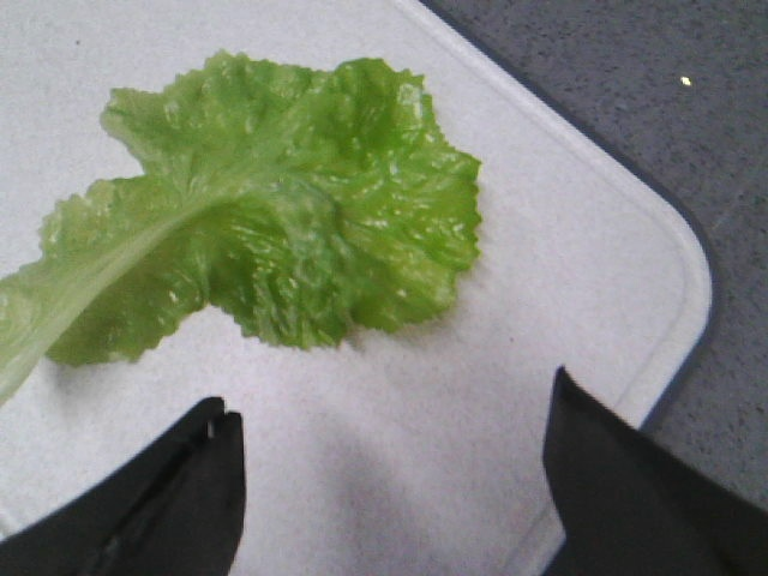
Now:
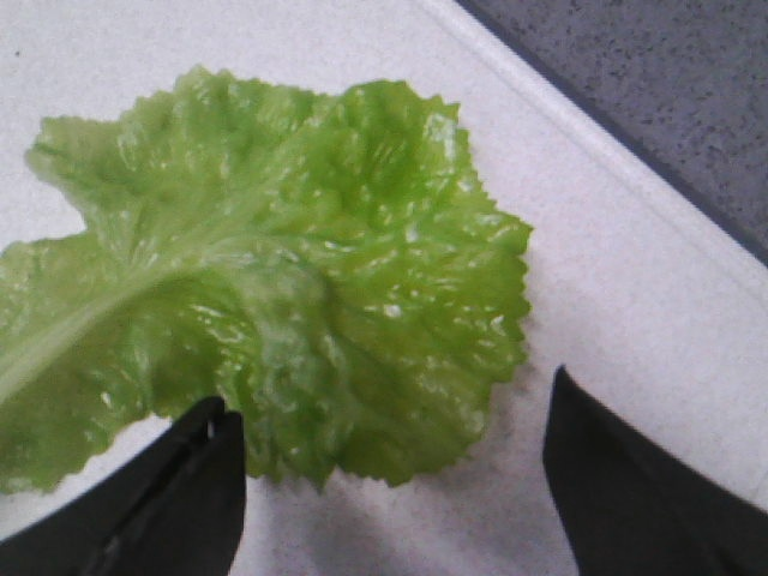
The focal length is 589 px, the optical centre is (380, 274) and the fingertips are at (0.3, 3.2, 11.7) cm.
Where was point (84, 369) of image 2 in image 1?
[156, 271]
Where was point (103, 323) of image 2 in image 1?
[169, 237]
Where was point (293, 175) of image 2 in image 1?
[302, 129]
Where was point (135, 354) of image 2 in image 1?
[195, 258]
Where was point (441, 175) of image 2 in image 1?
[412, 130]
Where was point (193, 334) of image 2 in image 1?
[235, 247]
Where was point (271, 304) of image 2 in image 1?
[297, 214]
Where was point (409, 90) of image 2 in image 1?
[385, 65]
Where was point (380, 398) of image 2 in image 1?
[377, 281]
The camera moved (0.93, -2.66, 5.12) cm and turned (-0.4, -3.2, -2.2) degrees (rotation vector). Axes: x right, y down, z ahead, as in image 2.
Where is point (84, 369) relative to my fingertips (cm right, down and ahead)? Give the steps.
Match in image 1: (156, 271)
Lens distortion: small
Without the rotation = (156, 271) rotated by (0.4, 3.2, 2.2) degrees = (193, 259)
Shift in y = 259 − 369 = -110 px
Pixels from centre = 259 − 274 = -15 px
Depth = (focal length × move down − pixels from centre × move ahead) / shift = (589 × (-2.66) − (-15) × 5.12) / (-110) = (-1566.74 − (-76.8)) / (-110) = -1489.94 / (-110) = 13.5 cm
Right of the camera = (x − centre x) × depth / focal length = (84 − 380) × 13.5 / 589 = -6.8 cm
Down from the camera = (y − centre y) × depth / focal length = (369 − 274) × 13.5 / 589 = 2.2 cm
Offset = (right, down, depth) − fingertips = (-6.8, 2.2, 13.5) − (0.3, 3.2, 11.7) = (-7.1, -1.0, 1.8) cm
Would closing now pinch that exact spot? no
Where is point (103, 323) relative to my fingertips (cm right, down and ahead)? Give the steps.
Match in image 1: (169, 237)
Lens distortion: small
Without the rotation = (169, 237) rotated by (0.4, 3.2, 2.2) degrees = (207, 226)
Shift in x = 207 − 103 = 104 px
Pixels from centre = 207 − 380 = -173 px
Depth = (focal length × move right − pixels from centre × move ahead) / shift = (589 × 0.93 − (-173) × 5.12) / 104 = (547.77 − (-885.76)) / 104 = 1433.53 / 104 = 13.8 cm
Right of the camera = (x − centre x) × depth / focal length = (103 − 380) × 13.8 / 589 = -6.5 cm
Down from the camera = (y − centre y) × depth / focal length = (323 − 274) × 13.8 / 589 = 1.1 cm
Offset = (right, down, depth) − fingertips = (-6.5, 1.1, 13.8) − (0.3, 3.2, 11.7) = (-6.8, -2.1, 2.1) cm
Would closing now pinch that exact spot? no
